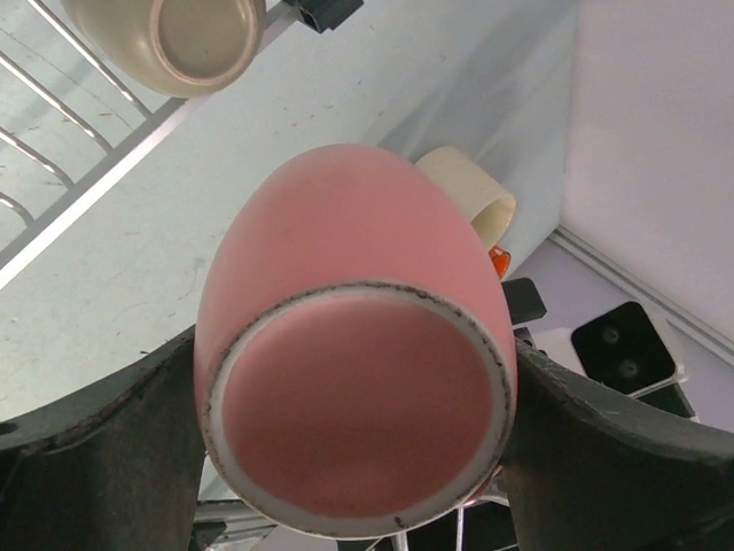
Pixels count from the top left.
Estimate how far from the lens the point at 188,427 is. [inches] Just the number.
4.4
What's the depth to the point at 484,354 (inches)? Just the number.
3.4
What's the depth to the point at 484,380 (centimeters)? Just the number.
8.9
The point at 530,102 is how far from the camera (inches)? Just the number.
22.1
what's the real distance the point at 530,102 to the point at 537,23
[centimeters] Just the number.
10.3
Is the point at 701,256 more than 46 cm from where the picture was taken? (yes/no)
Yes.
